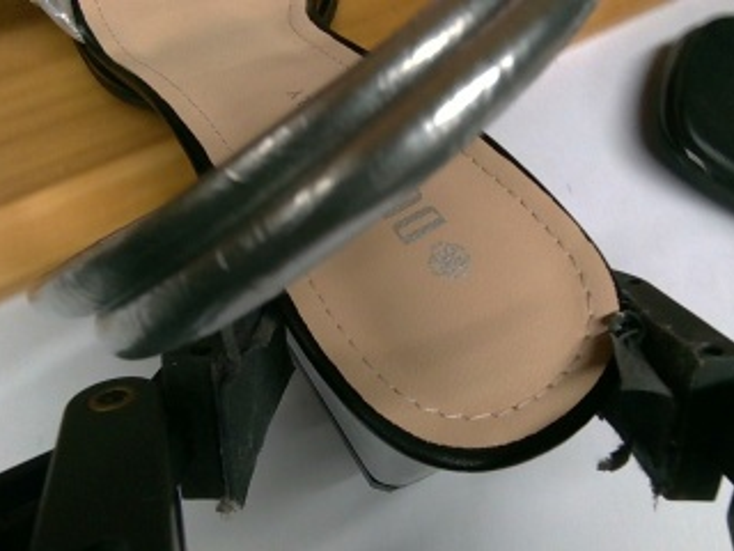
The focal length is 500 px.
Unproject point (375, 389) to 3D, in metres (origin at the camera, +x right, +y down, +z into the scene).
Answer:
(0.001, 0.017, 0.073)

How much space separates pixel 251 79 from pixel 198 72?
0.013 metres

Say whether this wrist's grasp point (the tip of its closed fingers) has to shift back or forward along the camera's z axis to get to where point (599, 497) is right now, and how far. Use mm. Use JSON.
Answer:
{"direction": "forward", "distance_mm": 21}

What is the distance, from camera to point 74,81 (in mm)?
154

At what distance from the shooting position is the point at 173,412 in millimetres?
71

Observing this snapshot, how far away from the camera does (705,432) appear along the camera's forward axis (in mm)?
68

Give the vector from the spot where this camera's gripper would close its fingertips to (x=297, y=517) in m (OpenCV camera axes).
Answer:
(-0.033, 0.054, 0.013)

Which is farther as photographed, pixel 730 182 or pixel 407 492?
pixel 730 182

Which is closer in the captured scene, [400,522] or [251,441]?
[251,441]

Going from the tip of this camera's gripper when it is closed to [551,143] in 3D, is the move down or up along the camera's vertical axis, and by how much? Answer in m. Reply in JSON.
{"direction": "up", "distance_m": 0.053}

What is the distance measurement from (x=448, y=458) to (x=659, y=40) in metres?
0.204

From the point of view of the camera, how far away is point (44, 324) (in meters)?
0.135

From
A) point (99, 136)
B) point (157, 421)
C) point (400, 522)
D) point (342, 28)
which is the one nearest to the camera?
point (157, 421)

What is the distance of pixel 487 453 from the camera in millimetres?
69

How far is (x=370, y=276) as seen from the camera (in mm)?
81

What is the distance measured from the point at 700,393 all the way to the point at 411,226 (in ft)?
0.162

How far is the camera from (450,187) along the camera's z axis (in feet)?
0.288

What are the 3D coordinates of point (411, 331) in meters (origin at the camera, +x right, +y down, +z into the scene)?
(0.007, 0.009, 0.078)

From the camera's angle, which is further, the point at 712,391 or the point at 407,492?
the point at 407,492

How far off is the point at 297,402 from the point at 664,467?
8.9 cm

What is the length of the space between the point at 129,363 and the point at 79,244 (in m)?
0.037

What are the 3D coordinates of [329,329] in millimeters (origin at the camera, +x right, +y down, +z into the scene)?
(-6, 8, 78)

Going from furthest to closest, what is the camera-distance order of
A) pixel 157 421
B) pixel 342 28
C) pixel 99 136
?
pixel 342 28, pixel 99 136, pixel 157 421

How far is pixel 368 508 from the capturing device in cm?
12.7

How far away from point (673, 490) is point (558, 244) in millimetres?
41

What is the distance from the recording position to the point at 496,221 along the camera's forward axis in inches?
3.35

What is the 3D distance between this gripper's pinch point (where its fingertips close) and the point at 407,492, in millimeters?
53
